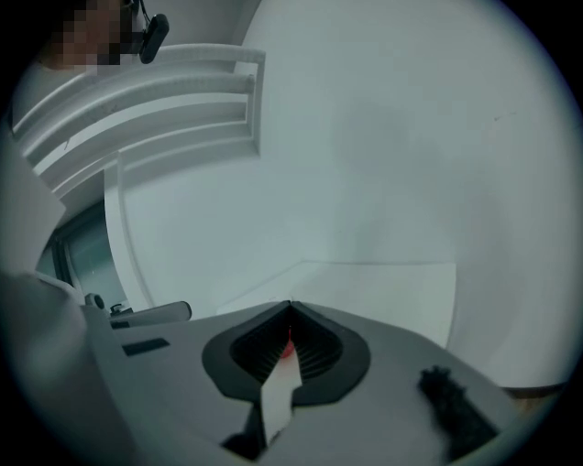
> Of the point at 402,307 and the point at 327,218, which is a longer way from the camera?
the point at 327,218
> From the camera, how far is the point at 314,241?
0.743 m
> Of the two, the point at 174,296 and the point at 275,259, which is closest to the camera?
the point at 174,296
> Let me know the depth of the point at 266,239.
0.858 m
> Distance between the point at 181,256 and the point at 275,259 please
0.540 m
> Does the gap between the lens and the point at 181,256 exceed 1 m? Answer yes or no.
no
